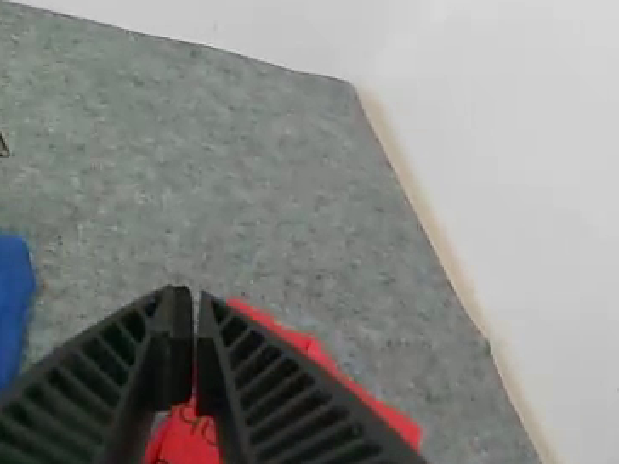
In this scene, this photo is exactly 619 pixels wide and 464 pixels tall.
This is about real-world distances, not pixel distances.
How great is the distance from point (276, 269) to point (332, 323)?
0.053 meters

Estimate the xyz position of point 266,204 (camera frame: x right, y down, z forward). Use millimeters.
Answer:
(-32, -20, 564)

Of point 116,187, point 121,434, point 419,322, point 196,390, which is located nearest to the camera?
point 121,434

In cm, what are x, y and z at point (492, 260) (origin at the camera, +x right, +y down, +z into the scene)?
(14.2, 2.2, 61.5)

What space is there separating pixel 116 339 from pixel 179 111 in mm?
474

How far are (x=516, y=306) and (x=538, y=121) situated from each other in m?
0.140

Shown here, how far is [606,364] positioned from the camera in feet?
1.788

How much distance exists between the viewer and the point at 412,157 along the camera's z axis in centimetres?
68.0

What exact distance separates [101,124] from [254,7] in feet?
0.565

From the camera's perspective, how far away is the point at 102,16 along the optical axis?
57.8cm

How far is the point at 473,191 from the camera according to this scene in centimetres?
62.6

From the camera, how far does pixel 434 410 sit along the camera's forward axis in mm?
535

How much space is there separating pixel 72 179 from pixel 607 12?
0.373 meters

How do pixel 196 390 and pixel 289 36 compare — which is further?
pixel 289 36

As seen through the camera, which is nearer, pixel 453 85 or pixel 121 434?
pixel 121 434

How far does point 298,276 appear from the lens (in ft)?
1.768

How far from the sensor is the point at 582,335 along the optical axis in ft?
1.827

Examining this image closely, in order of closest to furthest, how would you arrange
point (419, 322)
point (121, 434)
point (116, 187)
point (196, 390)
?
point (121, 434) < point (196, 390) < point (116, 187) < point (419, 322)

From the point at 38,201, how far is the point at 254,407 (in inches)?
15.29

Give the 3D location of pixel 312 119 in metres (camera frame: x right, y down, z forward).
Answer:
(0.002, -0.097, 0.661)

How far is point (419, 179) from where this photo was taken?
26.48 inches

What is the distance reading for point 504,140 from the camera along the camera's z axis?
1.971 feet
